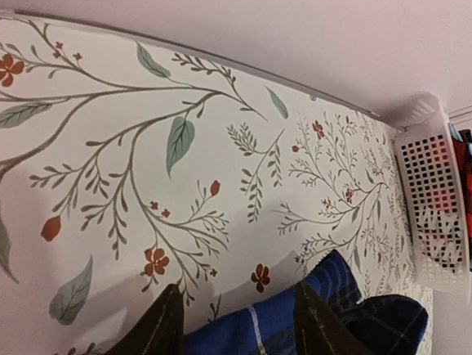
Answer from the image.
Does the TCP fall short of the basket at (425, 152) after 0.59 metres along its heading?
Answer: No.
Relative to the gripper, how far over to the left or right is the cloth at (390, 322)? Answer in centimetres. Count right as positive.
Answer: +11.3
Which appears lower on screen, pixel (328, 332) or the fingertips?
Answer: Pixel (328, 332).
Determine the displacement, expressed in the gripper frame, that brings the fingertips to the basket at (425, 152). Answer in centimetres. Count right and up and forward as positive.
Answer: [+29.1, -6.8, +27.4]
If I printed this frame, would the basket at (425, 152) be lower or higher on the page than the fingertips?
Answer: Higher.
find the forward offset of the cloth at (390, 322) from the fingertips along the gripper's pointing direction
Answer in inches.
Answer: 1.2
